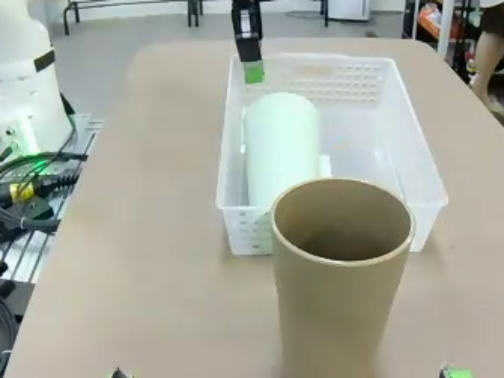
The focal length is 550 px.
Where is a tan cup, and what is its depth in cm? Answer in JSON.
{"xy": [342, 231], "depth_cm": 37.4}
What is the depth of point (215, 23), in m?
3.866
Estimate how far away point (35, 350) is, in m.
0.425
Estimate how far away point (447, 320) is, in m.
0.462
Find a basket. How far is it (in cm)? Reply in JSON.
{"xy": [372, 136], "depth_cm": 72.6}
